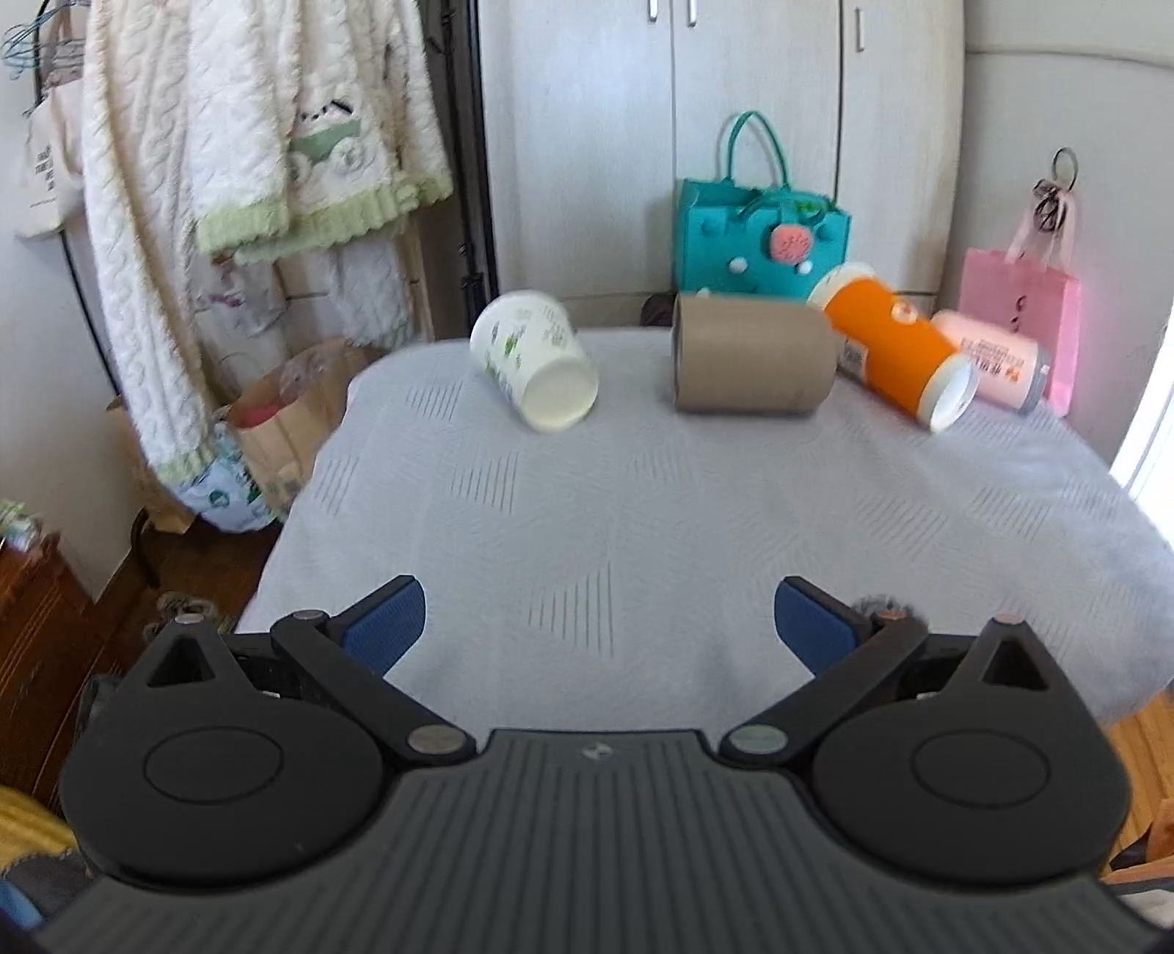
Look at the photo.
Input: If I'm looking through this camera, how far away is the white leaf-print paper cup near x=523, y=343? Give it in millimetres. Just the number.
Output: 337
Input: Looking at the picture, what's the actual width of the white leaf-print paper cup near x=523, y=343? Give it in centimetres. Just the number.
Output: 6.0
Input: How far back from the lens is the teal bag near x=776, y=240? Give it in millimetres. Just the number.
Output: 805
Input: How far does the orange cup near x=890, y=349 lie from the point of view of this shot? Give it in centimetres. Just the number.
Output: 34.9
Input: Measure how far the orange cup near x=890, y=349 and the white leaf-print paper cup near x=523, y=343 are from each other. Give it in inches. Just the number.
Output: 10.2
